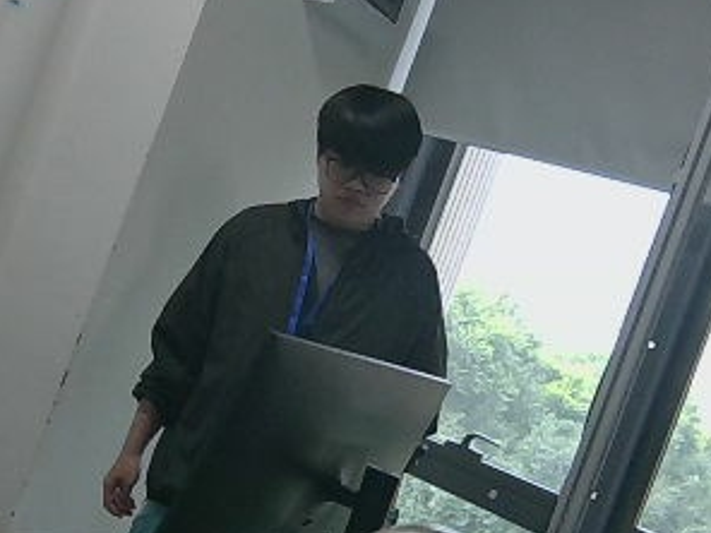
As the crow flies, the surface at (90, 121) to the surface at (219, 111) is 0.3m.
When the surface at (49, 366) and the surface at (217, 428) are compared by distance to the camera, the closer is the surface at (217, 428).
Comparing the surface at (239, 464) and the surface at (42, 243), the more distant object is the surface at (42, 243).
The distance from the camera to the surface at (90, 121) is 2.4m.
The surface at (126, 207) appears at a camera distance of 2.3m.
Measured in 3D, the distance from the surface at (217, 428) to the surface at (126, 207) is 1.3m.
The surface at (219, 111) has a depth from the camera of 2.5m.
